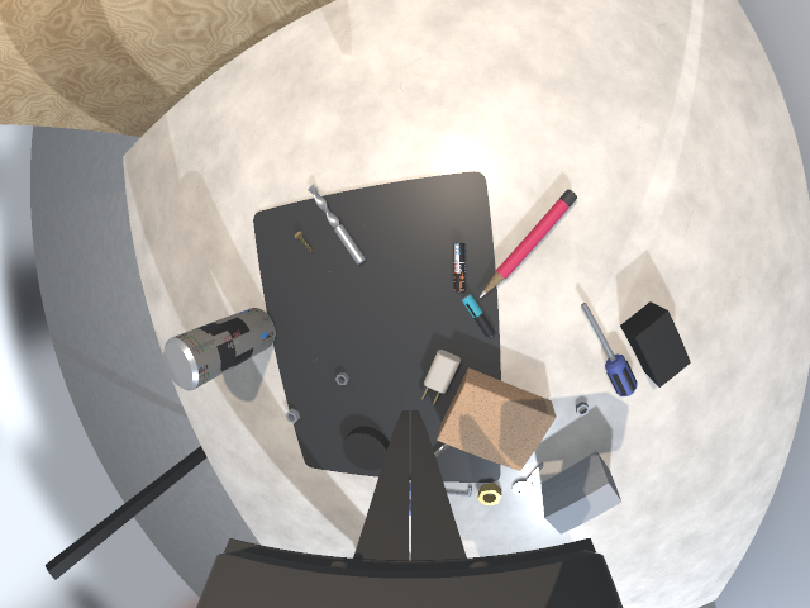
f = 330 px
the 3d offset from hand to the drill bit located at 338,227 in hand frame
Go 7.1cm to the left, 5.3cm up and 20.9cm forward.
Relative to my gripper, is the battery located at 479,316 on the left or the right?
Right for the battery located at 479,316.
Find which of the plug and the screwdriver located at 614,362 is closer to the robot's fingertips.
The plug is nearest.
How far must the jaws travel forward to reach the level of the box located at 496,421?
Roughly 12.0cm ahead of the tips.
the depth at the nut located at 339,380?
About 36.4cm.
